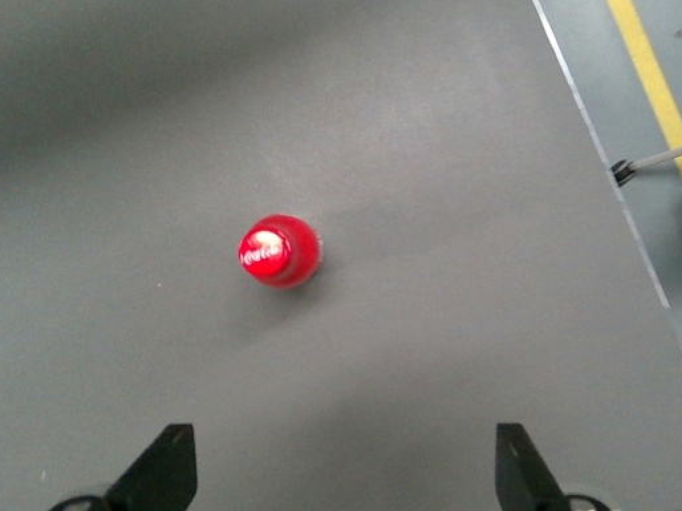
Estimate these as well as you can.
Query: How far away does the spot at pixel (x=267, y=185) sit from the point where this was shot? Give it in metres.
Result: Approximately 0.458 metres.
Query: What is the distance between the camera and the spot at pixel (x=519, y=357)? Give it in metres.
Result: Approximately 0.460 metres.
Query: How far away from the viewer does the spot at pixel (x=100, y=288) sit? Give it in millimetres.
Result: Approximately 459 millimetres.
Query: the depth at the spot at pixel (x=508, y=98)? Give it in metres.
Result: Approximately 0.457 metres.
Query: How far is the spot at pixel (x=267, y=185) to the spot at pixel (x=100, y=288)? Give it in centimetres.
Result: Approximately 17.2 centimetres.
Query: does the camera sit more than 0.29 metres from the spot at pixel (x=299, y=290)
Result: Yes.
